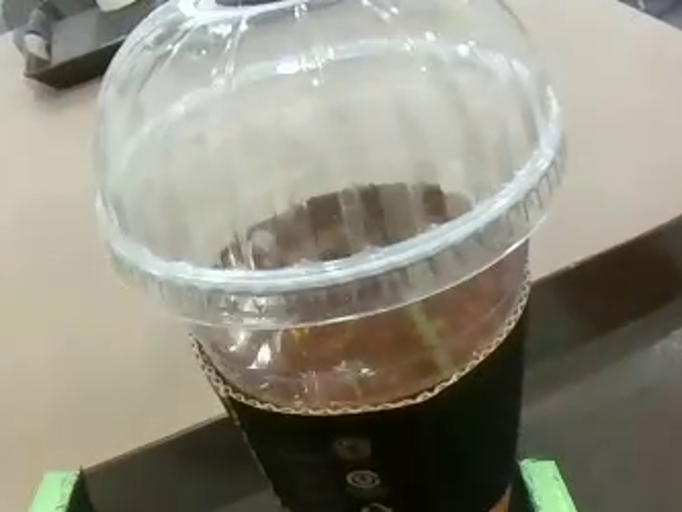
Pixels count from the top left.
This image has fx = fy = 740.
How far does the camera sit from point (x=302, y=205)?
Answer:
0.100 m.
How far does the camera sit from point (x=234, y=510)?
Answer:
0.253 m.
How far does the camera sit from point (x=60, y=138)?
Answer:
0.557 m.
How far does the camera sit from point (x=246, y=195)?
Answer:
0.101 m.
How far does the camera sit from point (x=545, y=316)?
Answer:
0.277 m.
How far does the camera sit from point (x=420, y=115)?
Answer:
0.096 m.
